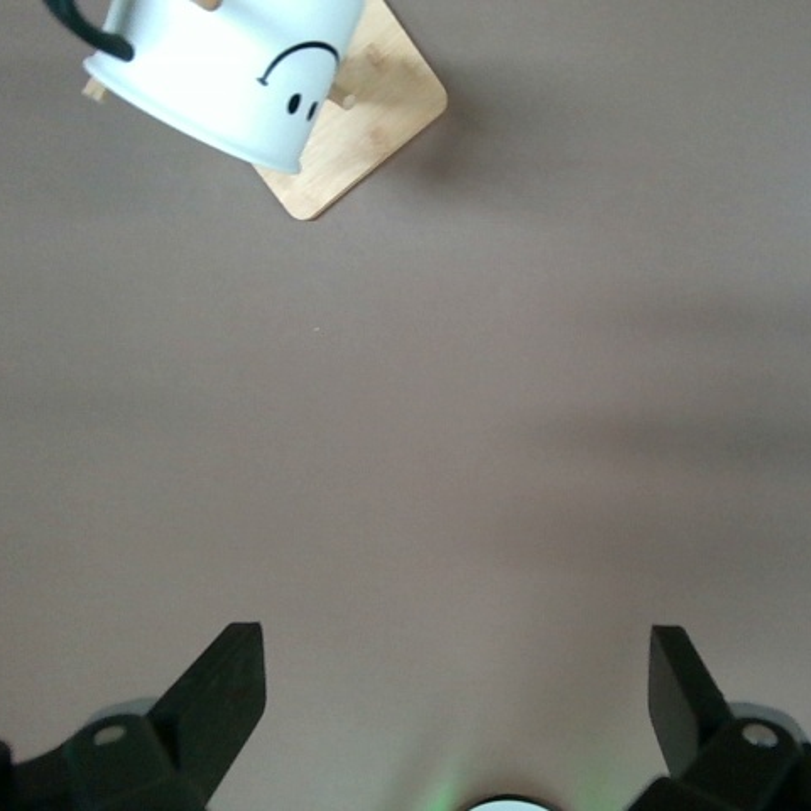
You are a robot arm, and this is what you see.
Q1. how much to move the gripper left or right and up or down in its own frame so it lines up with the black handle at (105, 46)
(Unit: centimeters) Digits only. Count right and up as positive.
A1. [-14.0, 19.4]

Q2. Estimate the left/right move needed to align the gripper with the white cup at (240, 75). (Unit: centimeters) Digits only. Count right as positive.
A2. -9.3

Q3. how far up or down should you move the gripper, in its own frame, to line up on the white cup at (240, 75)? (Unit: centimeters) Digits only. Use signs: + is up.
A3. 18.8

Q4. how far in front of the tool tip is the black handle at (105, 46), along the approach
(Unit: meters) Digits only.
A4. 0.100

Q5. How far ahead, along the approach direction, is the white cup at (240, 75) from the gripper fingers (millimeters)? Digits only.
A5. 113

